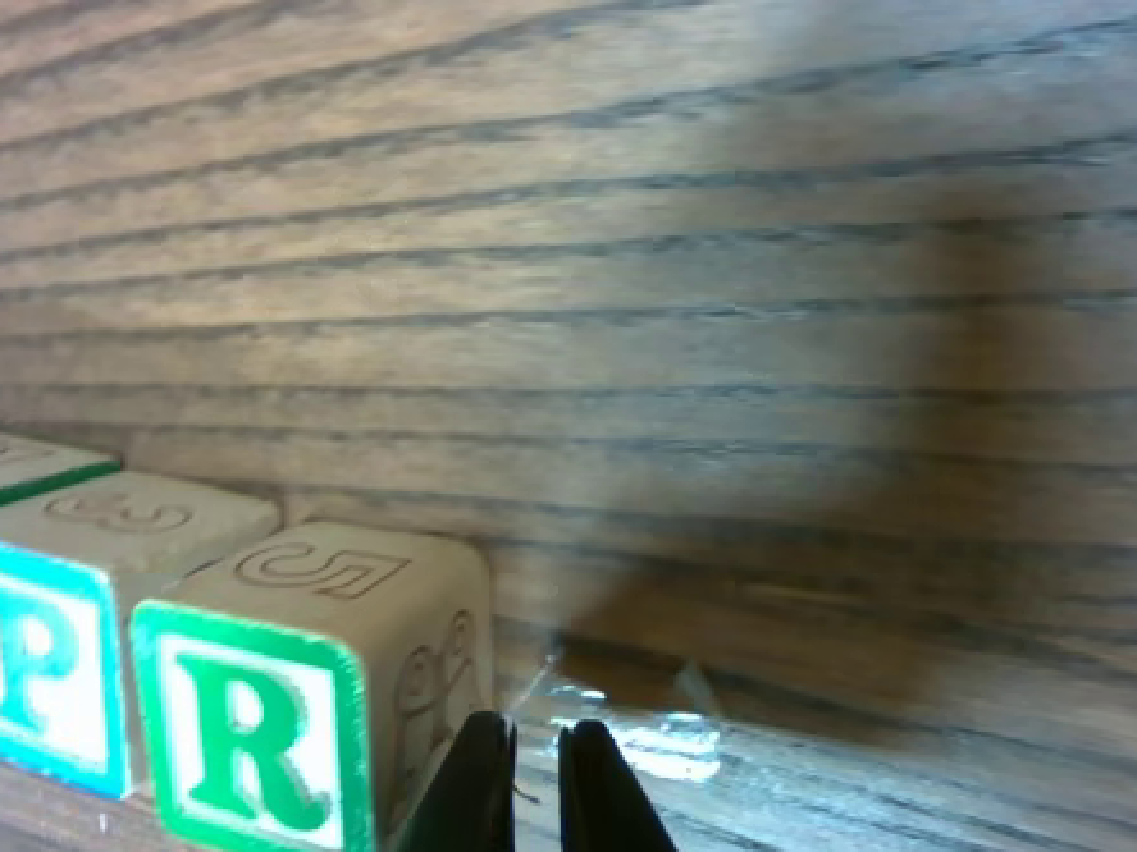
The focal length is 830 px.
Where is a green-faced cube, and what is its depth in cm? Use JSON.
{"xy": [311, 651], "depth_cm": 8.3}
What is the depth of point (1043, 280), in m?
0.08
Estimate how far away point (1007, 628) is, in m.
0.09
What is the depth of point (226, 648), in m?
0.09
